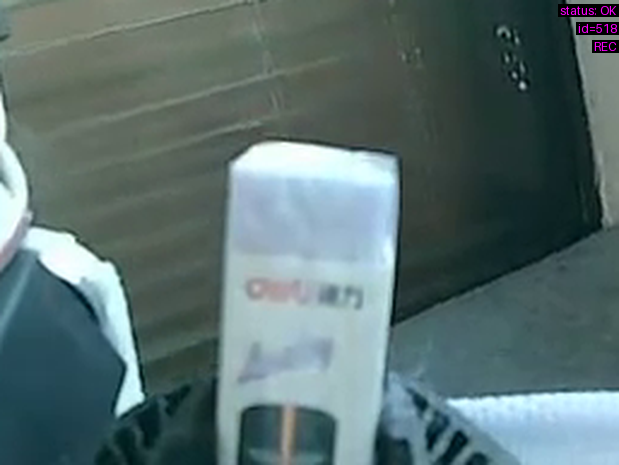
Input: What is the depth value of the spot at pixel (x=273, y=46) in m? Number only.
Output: 0.620
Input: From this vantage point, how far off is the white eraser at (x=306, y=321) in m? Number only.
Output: 0.115
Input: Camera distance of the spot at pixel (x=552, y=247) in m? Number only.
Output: 0.708
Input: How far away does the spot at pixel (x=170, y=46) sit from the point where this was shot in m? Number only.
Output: 0.599
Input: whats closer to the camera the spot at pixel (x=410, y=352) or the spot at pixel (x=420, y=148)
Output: spot at pixel (x=410, y=352)
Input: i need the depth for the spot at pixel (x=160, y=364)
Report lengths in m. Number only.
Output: 0.633
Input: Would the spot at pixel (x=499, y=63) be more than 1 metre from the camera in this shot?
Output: No.
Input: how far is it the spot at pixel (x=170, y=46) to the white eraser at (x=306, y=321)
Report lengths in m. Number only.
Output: 0.503
